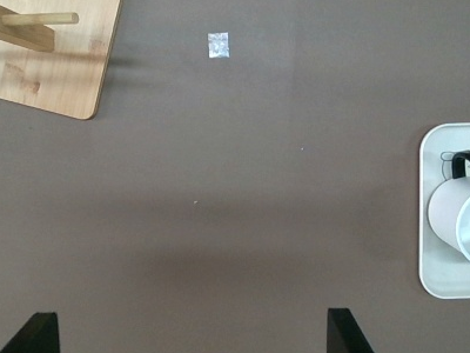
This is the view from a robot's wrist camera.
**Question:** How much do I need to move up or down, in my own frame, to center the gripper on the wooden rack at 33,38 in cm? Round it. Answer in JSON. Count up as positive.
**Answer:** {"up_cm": 15}

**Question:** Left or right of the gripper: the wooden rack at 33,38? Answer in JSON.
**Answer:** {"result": "left"}

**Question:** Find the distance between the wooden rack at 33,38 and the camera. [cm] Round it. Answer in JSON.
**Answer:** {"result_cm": 49}

